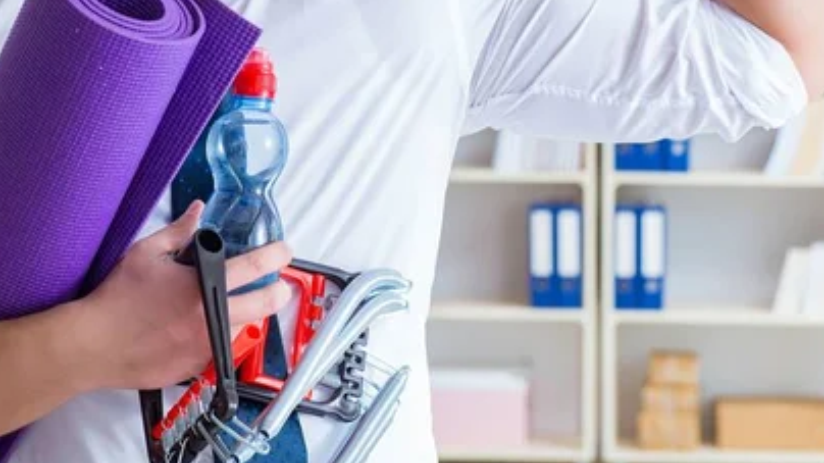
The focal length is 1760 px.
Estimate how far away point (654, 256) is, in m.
5.047
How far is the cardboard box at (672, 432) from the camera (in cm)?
507.8
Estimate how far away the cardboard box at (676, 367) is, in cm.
511.3
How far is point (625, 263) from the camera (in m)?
5.051
